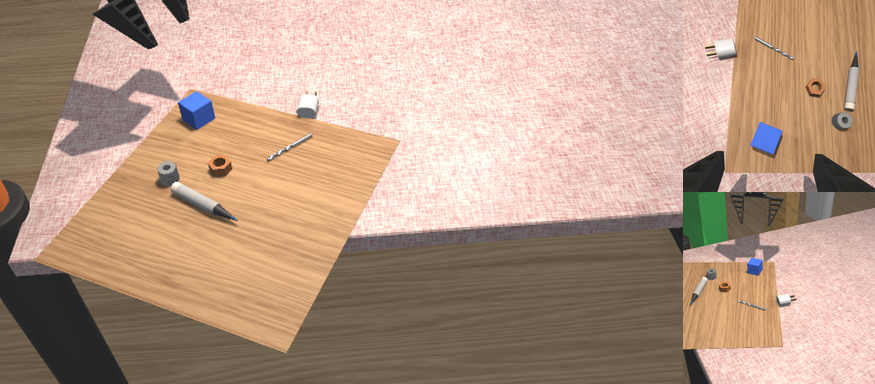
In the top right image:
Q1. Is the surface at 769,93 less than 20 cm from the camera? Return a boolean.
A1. False

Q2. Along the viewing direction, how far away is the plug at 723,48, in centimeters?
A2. It's roughly 25.9 cm from the lens.

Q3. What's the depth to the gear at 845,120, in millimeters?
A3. Maybe 264 mm.

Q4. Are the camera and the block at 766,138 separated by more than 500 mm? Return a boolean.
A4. False

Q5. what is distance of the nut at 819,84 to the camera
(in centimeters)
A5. The camera is 27.7 cm from the nut at 819,84.

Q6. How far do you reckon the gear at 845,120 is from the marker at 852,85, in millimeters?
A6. ~58 mm

